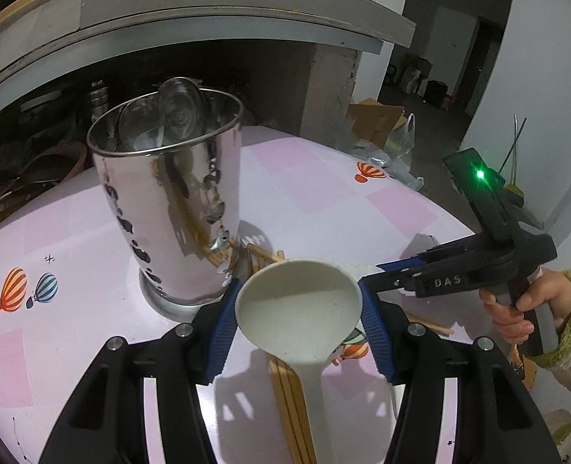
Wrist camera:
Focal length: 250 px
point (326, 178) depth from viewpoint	14.6 in
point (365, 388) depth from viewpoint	6.9 in
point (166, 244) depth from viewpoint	5.4 in
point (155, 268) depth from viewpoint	6.1 in
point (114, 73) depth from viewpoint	18.1 in
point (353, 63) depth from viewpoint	16.7 in
